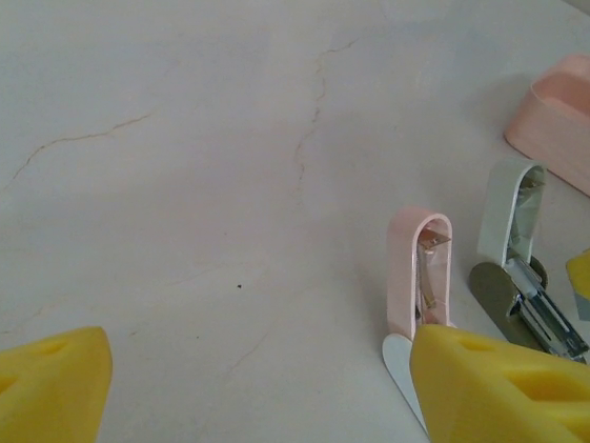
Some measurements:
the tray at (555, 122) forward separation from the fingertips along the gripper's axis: 21.2 centimeters
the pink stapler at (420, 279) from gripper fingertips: 10.8 centimeters
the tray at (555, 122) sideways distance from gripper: 20.9 centimeters to the right
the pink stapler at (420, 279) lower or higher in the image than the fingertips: higher
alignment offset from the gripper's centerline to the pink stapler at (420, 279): 6.9 centimeters to the right; 3.8 centimeters down
